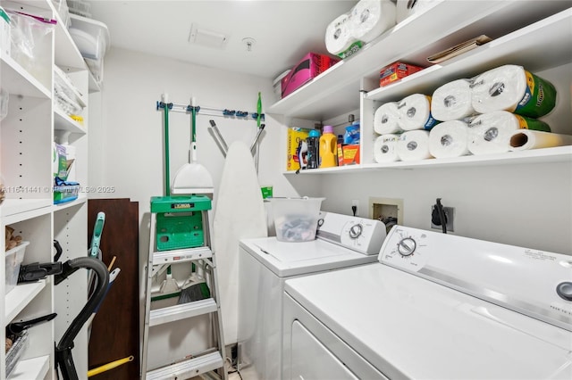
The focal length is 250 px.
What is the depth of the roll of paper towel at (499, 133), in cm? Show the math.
Opposite edges: (467, 137), (550, 128)
Physical size ≈ 30.2 cm
Size in pixels = √((550 − 467)² + (137 − 128)²) = 83 px
Depth = focal length × physical size ÷ size in pixels = 250 × 30.2 ÷ 83 = 91.0 cm
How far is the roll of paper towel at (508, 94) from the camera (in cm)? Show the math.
Opposite edges: (470, 85), (556, 93)
Physical size ≈ 31.0 cm
Size in pixels = √((556 − 470)² + (93 − 85)²) = 86 px
Depth = focal length × physical size ÷ size in pixels = 250 × 31.0 ÷ 86 = 90.1 cm
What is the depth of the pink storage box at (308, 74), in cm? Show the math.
Opposite edges: (281, 96), (337, 58)
Physical size ≈ 45.2 cm
Size in pixels = √((337 − 281)² + (96 − 58)²) = 68 px
Depth = focal length × physical size ÷ size in pixels = 250 × 45.2 ÷ 68 = 166.2 cm
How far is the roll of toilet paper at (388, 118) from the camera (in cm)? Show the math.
Opposite edges: (387, 102), (387, 134)
Physical size ≈ 16.7 cm
Size in pixels = 134 − 102 = 32 px
Depth = focal length × physical size ÷ size in pixels = 250 × 16.7 ÷ 32 = 130.5 cm
